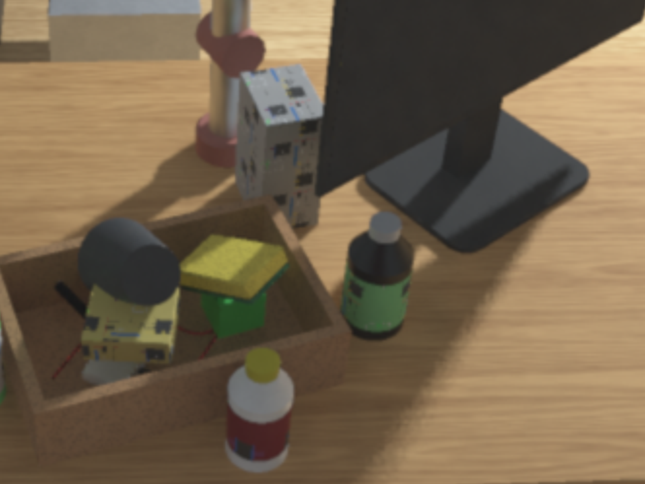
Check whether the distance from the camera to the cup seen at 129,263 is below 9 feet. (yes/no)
yes

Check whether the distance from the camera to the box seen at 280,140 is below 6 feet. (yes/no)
yes

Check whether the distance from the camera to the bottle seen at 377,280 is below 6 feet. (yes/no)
yes

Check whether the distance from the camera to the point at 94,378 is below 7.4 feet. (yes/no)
yes

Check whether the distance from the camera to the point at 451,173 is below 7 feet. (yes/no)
yes

